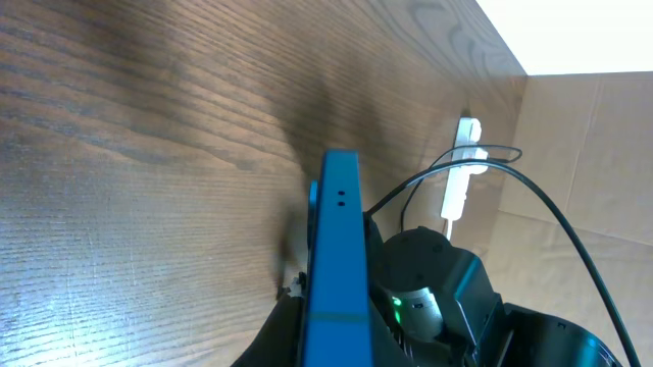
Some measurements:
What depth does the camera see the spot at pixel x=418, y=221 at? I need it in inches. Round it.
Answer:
24
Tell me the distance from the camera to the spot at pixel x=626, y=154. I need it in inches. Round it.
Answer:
31
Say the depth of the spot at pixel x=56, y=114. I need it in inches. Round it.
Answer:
8
